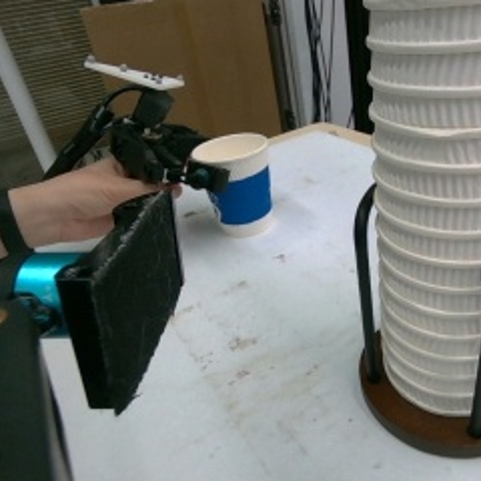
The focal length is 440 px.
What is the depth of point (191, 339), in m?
0.34
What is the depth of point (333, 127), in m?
0.78
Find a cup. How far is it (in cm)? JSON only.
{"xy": [237, 161], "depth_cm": 42.0}
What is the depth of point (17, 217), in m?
0.41
